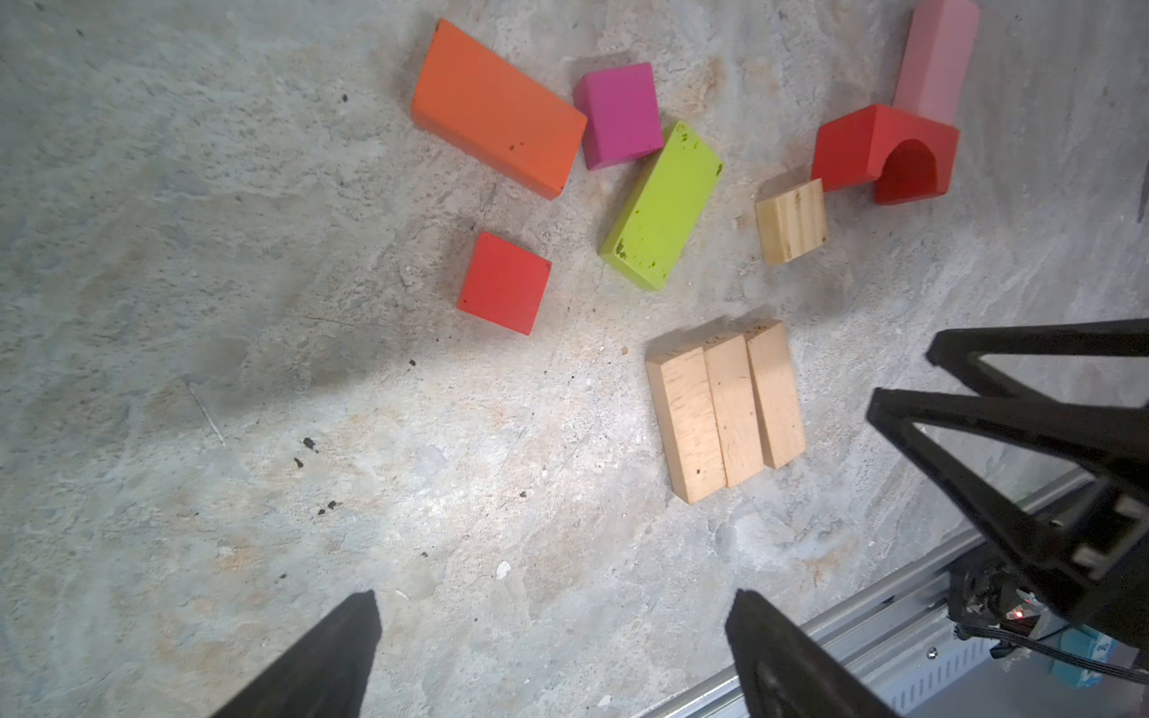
<question>I'd like to know the width of the lime-green brick at (668, 200).</question>
<answer>Approximately 3 centimeters.</answer>
<question>Compared to 1.4 centimeters, is the red cube at (504, 285) wider? Reply YES or NO.</question>
<answer>YES</answer>
<question>camera to the short tan block at (792, 215) distance pls</question>
<answer>The depth is 20 centimeters.</answer>
